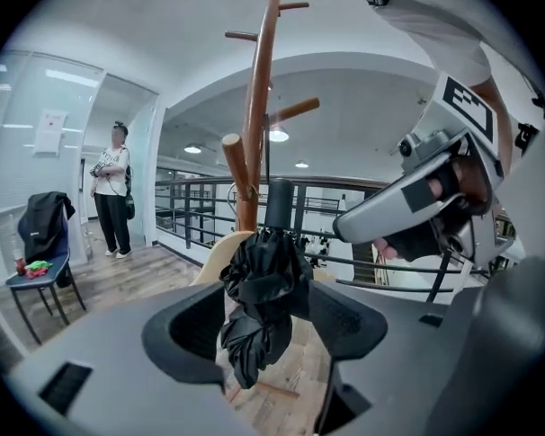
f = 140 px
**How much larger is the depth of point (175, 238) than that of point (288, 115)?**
The gap is 161 cm.

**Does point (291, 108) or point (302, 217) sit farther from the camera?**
Point (302, 217).

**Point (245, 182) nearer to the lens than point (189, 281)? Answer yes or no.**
Yes.

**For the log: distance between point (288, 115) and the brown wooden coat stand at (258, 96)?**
Just about 5 cm.

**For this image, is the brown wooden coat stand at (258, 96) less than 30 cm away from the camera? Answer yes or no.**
Yes.

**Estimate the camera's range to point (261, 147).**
18 cm from the camera.

